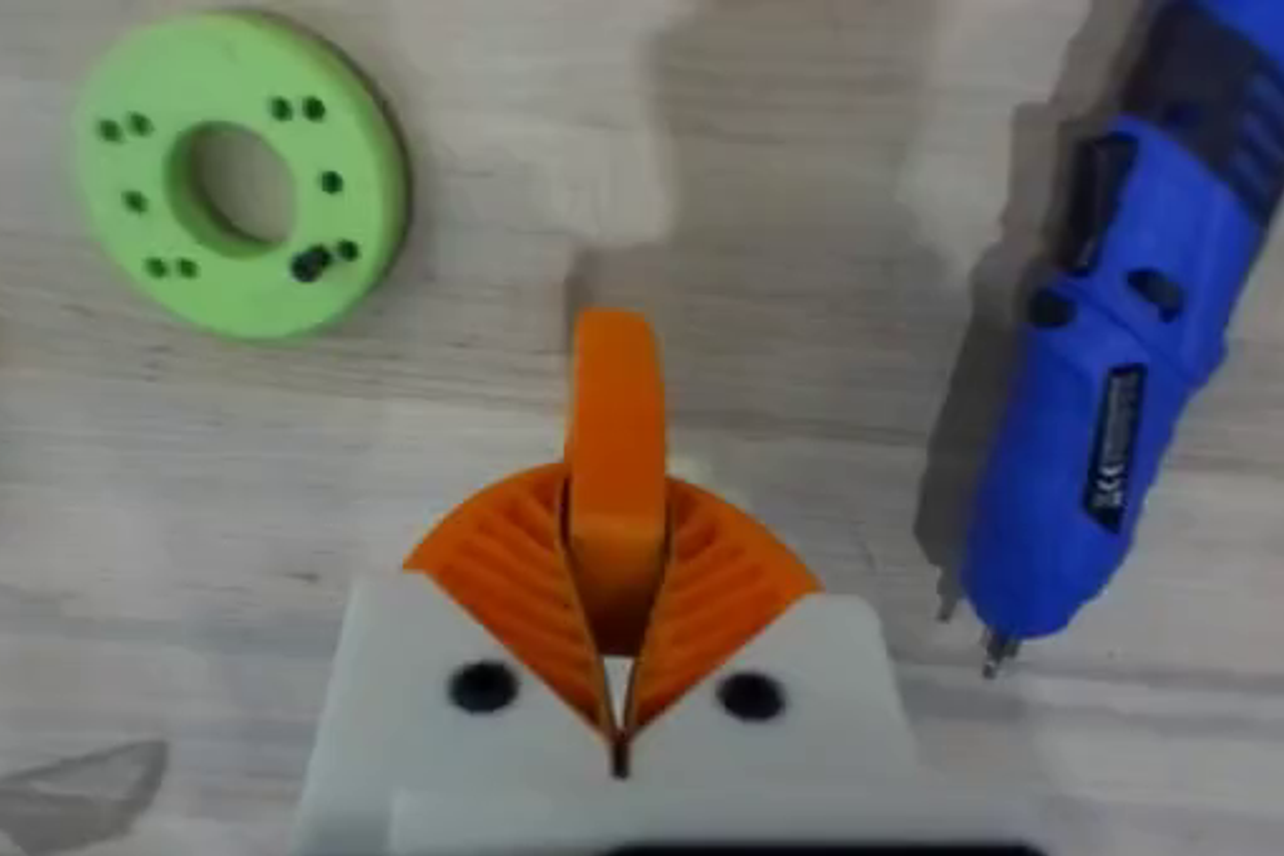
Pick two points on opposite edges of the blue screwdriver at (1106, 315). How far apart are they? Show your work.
Real size ≈ 5.0 cm
Opposite edges: (1038, 290), (1221, 359)
Apparent size = √((1221 - 1038)² + (359 - 290)²) = 196 px
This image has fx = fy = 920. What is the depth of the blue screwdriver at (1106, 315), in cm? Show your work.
Distance = focal length · real size / apparent size = 920 · 5.0 / 196 = 23.5 cm
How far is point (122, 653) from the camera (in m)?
0.361
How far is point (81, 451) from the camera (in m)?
0.320
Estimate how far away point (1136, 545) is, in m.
0.314
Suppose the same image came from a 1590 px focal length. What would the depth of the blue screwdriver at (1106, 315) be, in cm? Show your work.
Distance = focal length · real size / apparent size = 1590 · 5.0 / 196 = 40.6 cm
